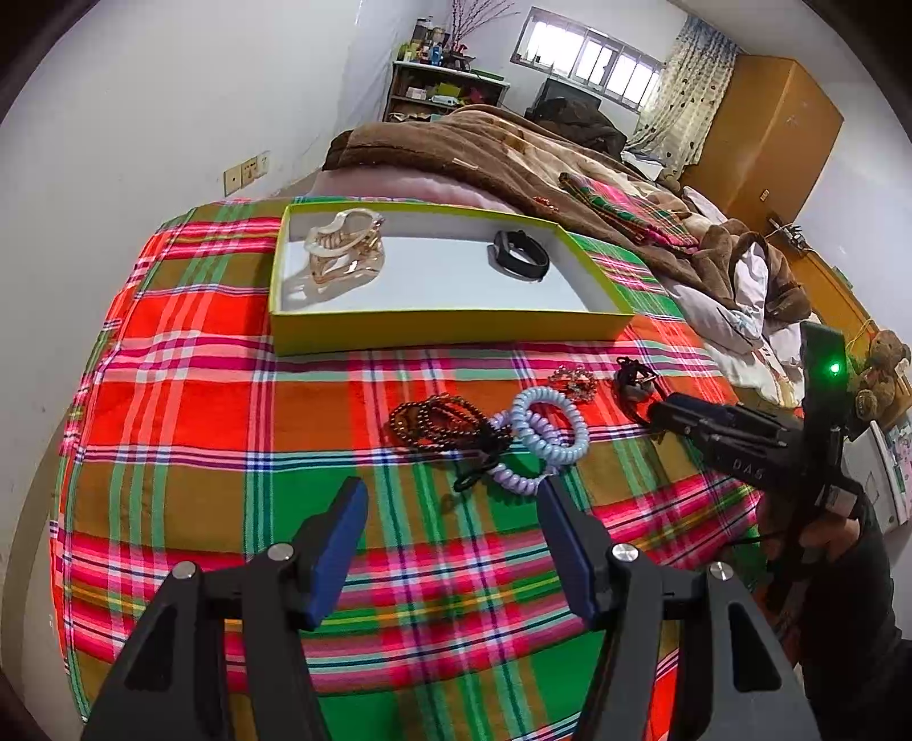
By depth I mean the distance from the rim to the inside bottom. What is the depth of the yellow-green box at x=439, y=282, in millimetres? 30 mm.
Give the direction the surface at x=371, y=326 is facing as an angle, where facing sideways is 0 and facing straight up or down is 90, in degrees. 1°.
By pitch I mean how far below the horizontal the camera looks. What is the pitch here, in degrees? 47°.
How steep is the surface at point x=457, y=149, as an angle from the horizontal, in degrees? 14°.
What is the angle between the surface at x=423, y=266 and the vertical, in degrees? 89°.
